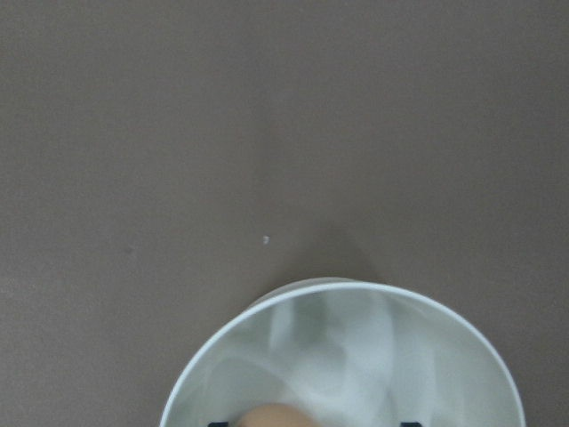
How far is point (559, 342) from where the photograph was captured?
184mm

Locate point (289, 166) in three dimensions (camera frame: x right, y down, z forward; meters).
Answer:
(0.002, -0.020, 0.166)

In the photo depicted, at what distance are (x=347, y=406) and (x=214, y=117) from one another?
136 mm

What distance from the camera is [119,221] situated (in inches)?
6.52

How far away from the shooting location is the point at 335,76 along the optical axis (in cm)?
16.2

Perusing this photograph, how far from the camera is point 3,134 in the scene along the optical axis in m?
0.16

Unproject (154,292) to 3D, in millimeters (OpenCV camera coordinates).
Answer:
(-54, 31, 170)

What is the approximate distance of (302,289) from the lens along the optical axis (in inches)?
5.73

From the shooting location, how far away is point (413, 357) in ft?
0.58

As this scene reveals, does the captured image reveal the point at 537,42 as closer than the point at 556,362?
Yes

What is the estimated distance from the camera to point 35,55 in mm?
155

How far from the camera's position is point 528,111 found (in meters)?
0.17

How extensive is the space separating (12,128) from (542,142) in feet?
0.69

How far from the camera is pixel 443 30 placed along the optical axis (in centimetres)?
16.1

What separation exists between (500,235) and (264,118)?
11.0 centimetres

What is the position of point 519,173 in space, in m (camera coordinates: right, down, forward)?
(0.097, -0.018, 0.171)

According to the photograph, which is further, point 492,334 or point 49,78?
point 492,334

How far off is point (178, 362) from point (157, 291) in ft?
0.11

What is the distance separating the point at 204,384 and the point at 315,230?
7.8cm

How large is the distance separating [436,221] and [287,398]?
0.326 ft
